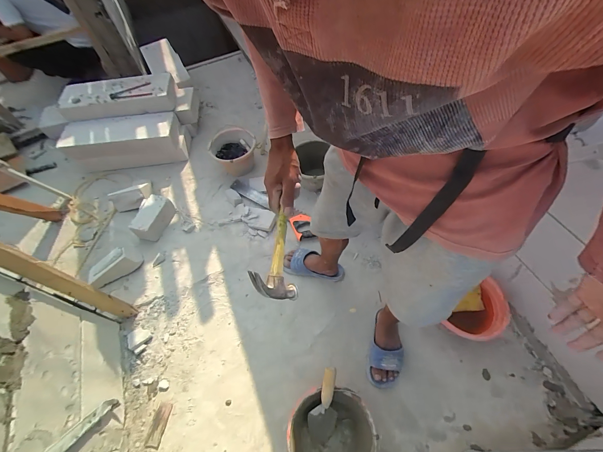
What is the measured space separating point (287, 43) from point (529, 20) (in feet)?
0.476

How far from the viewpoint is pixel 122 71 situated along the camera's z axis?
5.357 ft

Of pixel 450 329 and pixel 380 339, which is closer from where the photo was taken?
pixel 450 329

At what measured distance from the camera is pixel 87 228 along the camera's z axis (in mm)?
1270

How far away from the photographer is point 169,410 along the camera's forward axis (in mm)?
927

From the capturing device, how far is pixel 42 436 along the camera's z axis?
605 mm

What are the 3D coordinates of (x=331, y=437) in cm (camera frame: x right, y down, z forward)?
(8.9, 63.4, 83.6)

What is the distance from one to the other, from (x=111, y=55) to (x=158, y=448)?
6.228ft

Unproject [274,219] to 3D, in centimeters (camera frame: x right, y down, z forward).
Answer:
(-12.4, -3.1, 126.5)

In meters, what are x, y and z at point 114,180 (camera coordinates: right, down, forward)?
(-0.945, -0.232, 1.416)

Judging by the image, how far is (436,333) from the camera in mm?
1007

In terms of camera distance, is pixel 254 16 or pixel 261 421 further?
pixel 261 421

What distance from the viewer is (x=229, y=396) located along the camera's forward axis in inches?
37.13

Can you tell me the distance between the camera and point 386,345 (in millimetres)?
950

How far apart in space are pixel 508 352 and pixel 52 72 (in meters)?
2.685

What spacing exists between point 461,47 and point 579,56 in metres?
0.046

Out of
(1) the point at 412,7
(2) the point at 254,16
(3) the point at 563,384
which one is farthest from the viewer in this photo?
(3) the point at 563,384

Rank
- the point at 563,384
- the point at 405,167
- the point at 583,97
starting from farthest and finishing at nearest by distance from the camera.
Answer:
1. the point at 563,384
2. the point at 405,167
3. the point at 583,97

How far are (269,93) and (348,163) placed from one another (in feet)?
0.601

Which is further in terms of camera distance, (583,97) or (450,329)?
(450,329)

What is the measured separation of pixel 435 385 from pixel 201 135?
1.573 meters

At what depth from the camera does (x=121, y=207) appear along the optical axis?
1295 mm

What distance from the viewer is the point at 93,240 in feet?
4.057
